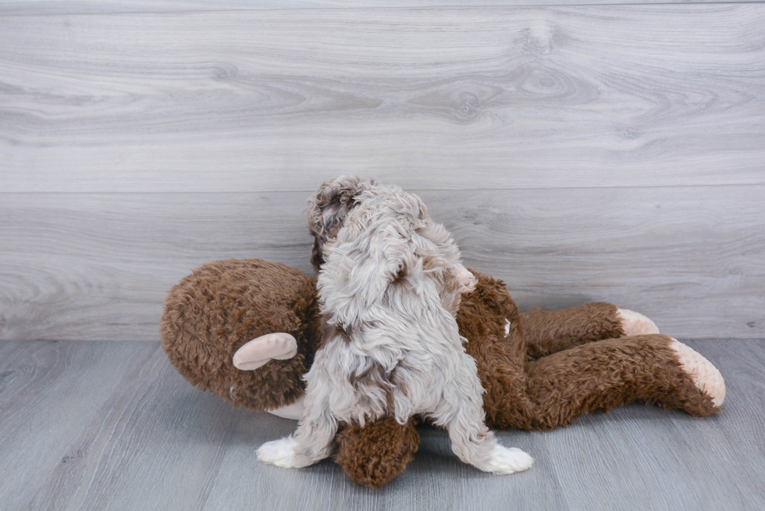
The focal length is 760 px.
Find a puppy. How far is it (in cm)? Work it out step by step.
Pixel: (389, 328)
Edge pixels: (358, 179), (405, 422)
Apparent size = sqrt((405 - 358)**2 + (422 - 179)**2) = 248 px
Actual size ~ 25.9 cm
Distance from the camera = focal length * actual size / apparent size = 760 * 25.9 / 248 = 79.4 cm
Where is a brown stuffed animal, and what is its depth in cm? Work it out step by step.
Pixel: (492, 325)
Edge pixels: (164, 337), (722, 380)
Apparent size = sqrt((722 - 164)**2 + (380 - 337)**2) = 560 px
Actual size ~ 64.6 cm
Distance from the camera = focal length * actual size / apparent size = 760 * 64.6 / 560 = 87.7 cm
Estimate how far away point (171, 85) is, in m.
0.97
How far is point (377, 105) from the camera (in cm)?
96.4
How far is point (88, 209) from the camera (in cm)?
103.2
